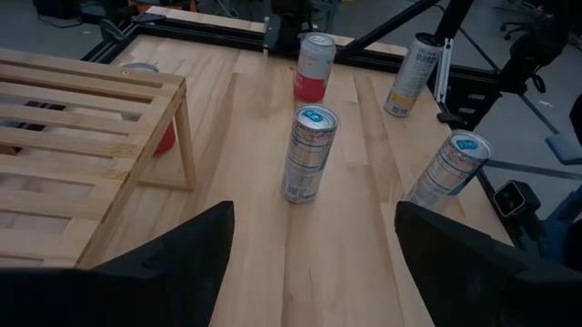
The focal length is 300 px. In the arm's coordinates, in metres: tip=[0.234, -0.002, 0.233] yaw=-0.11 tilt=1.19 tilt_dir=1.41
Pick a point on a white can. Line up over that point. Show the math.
White can: pixel (466, 151)
Where the gripper would land: below the picture
Gap right in the picture: about 0.210 m
Gap up in the picture: about 0.201 m
Picture right, in the arm's axes = (cos(yaw), sin(yaw)) = (cos(-0.11), sin(-0.11)) = (0.994, -0.110)
Picture up, in the arm's axes = (-sin(yaw), cos(yaw)) = (0.110, 0.994)
Move = gap right * picture right + gap up * picture up = 0.210 * (0.994, -0.110) + 0.201 * (0.110, 0.994) = (0.231, 0.177) m
Goal = tip + move = (0.234, -0.002) + (0.231, 0.177) = (0.465, 0.175) m
Length of the move = sqrt(0.231^2 + 0.177^2) = 0.291 m
Lined up before moving (within 0.02 m)? 0.291 >= 0.02, so no
